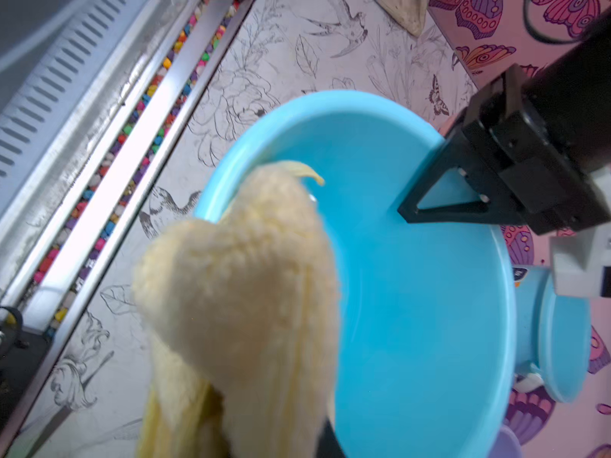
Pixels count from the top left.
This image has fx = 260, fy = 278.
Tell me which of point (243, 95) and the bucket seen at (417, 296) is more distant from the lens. point (243, 95)
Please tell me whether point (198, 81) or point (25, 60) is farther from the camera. point (198, 81)
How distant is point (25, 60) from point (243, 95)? roughly 21.4cm
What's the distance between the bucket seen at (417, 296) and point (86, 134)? roughly 34.7cm
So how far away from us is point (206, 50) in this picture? roughly 30.7cm
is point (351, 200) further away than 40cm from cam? no
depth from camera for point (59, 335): roughly 22.6cm
